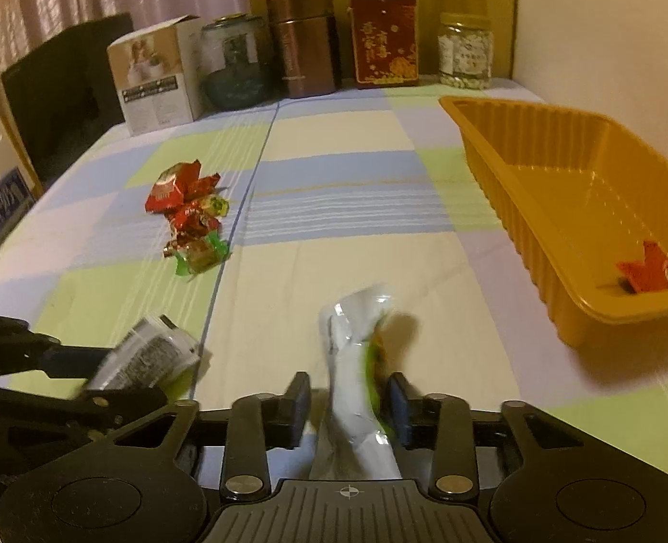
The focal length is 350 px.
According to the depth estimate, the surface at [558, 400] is 14.8 centimetres from the camera.
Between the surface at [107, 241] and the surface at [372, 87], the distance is 46.8 centimetres.
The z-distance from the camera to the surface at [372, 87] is 54.9 centimetres.
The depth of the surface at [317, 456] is 12.6 centimetres.
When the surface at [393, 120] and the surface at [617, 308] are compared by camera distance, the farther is the surface at [393, 120].
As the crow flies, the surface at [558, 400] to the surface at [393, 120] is 38.7 centimetres.
